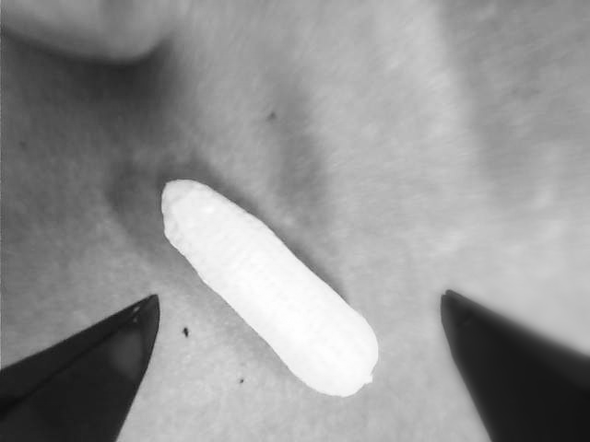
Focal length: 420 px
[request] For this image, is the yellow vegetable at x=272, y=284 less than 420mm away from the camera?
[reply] yes
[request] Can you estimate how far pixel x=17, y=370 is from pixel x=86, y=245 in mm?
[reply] Roughly 116mm.
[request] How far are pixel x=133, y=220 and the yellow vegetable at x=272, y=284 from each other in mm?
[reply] That's roughly 75mm.
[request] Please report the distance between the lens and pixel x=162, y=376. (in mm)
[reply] Pixel x=162, y=376 sits about 200mm away.
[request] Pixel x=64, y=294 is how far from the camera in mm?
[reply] Roughly 187mm from the viewpoint.
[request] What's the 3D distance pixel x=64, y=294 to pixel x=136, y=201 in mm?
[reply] roughly 52mm
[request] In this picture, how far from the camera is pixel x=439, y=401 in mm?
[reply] I'd estimate 268mm.
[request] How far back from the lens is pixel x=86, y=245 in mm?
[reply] The depth is 191mm.
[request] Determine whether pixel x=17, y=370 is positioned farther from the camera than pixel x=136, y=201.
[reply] no
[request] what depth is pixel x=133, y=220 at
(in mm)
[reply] Roughly 200mm from the viewpoint.
